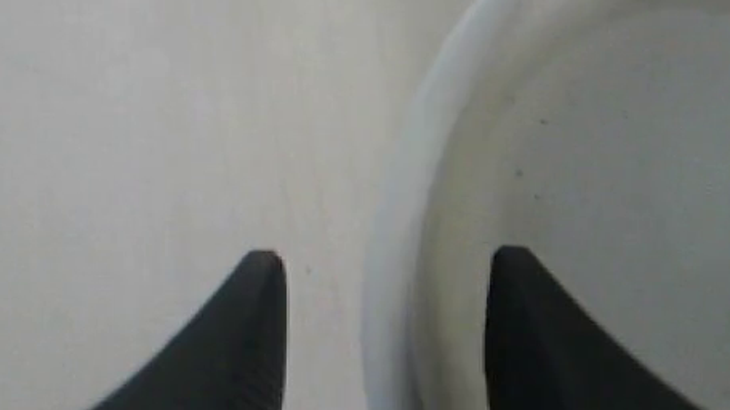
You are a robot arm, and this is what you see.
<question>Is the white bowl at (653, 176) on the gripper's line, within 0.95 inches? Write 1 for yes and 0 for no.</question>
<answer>0</answer>
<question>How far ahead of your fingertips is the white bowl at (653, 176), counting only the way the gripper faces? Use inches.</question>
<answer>approximately 1.5 inches</answer>
